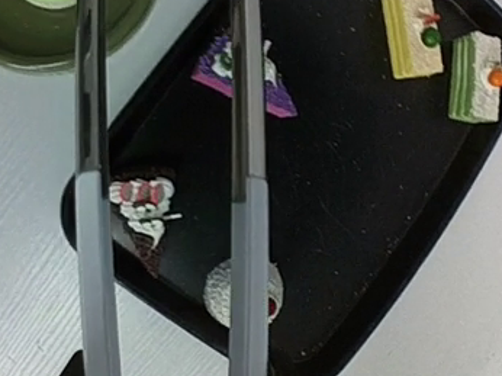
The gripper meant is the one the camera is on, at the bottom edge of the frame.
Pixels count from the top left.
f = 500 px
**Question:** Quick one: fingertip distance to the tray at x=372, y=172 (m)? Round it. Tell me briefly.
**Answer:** That's about 0.30 m.

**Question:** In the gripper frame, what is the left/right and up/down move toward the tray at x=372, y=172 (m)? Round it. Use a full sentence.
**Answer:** It's 0.15 m right and 0.11 m down in the gripper's frame.

